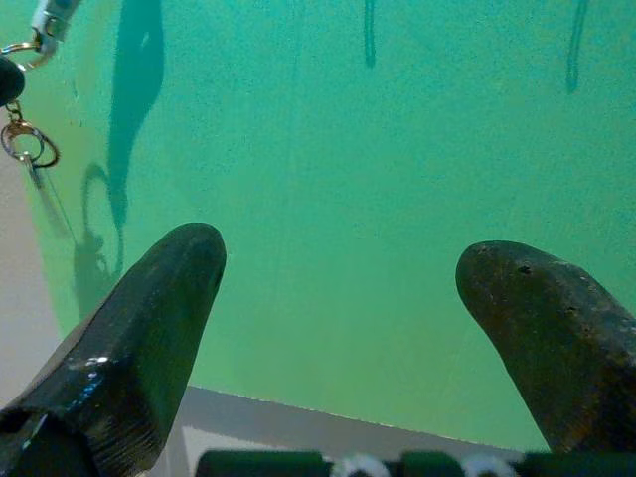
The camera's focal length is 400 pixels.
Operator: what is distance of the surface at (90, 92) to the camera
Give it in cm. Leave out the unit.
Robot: 21.2
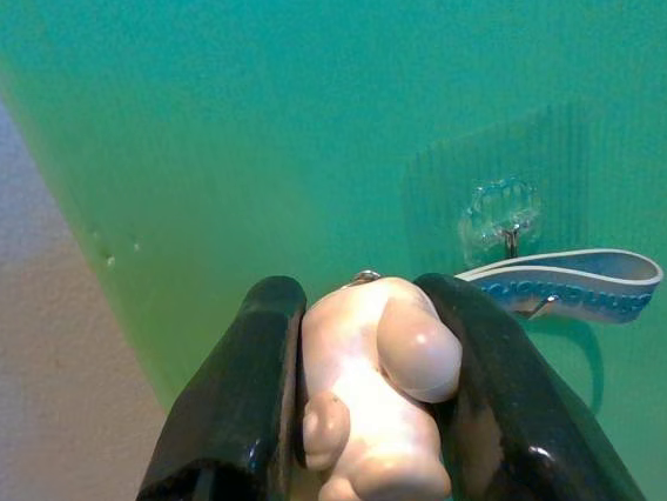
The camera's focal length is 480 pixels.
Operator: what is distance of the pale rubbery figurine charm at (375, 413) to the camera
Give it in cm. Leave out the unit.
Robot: 6.9
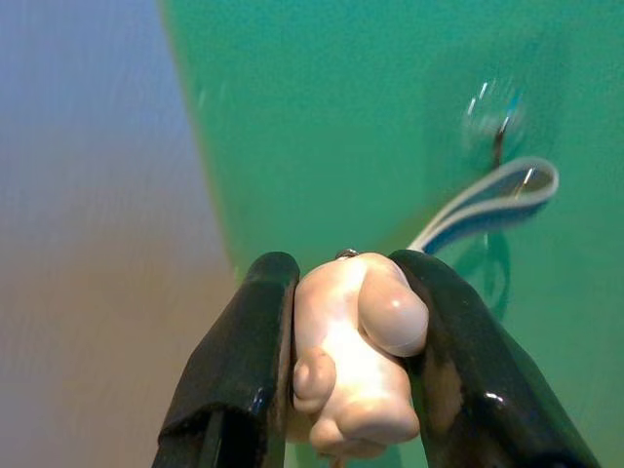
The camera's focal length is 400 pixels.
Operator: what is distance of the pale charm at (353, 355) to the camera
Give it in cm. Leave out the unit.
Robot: 7.1
